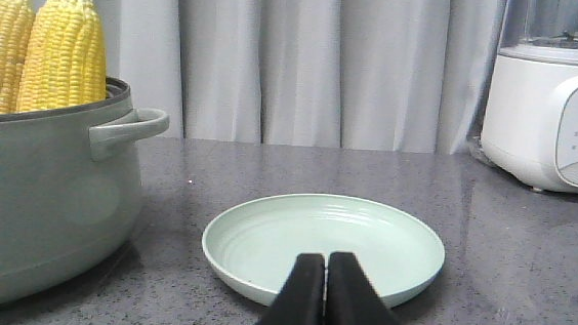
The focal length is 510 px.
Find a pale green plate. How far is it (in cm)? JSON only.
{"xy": [308, 231], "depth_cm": 47.5}
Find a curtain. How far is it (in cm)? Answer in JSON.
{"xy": [308, 26], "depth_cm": 76.9}
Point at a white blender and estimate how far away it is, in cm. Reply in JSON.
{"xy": [574, 108], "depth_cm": 59.2}
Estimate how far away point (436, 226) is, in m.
0.53
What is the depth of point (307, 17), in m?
0.77
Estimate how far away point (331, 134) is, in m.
0.81
